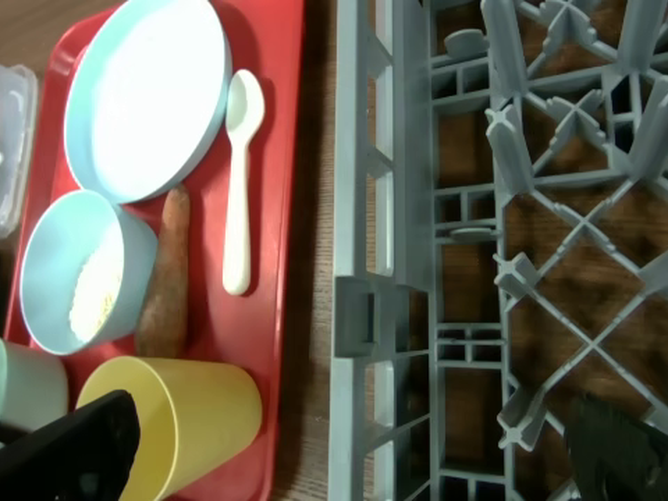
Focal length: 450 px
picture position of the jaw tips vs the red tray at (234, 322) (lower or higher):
lower
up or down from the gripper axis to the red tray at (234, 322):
down
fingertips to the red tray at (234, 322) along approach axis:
186 mm
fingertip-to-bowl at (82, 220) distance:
341 mm
